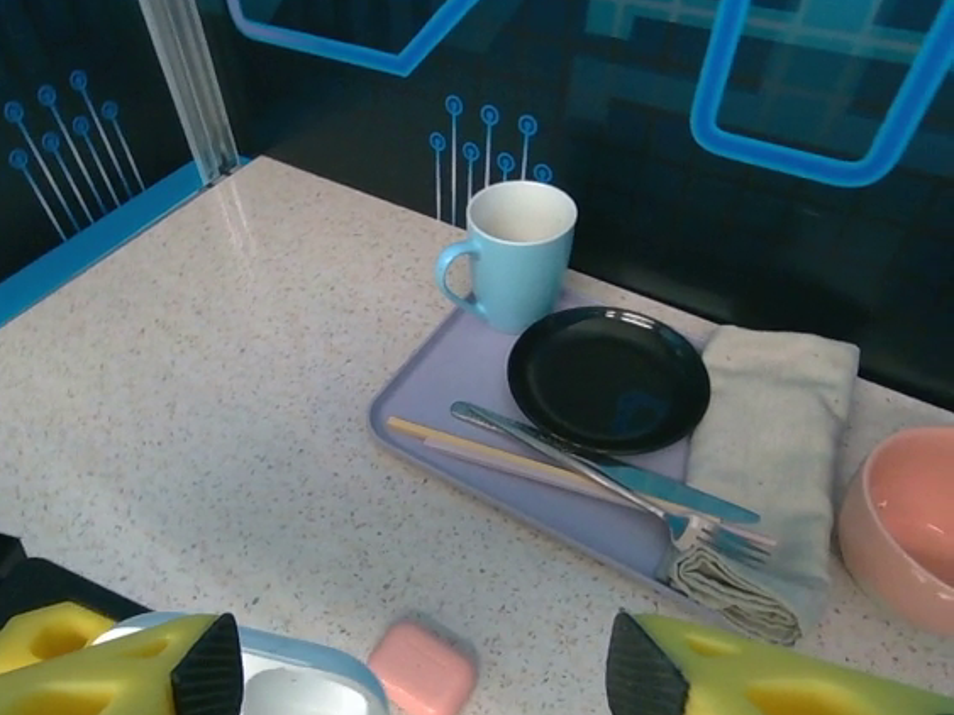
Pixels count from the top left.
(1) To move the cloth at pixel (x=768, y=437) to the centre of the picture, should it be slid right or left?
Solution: Left
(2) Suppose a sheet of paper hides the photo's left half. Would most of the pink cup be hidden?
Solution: No
